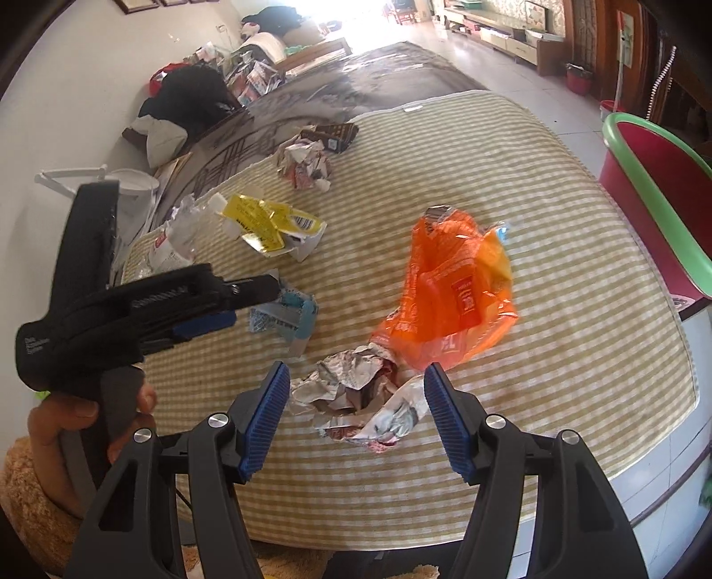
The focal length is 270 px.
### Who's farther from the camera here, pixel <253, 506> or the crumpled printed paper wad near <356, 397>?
pixel <253, 506>

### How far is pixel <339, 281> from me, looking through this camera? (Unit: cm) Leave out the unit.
23.6

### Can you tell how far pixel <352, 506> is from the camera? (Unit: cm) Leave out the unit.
16.1

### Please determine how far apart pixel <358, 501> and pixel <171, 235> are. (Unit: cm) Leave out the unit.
36.0

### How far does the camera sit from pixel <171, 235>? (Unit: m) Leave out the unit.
0.292

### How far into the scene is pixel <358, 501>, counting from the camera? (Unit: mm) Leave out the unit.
161

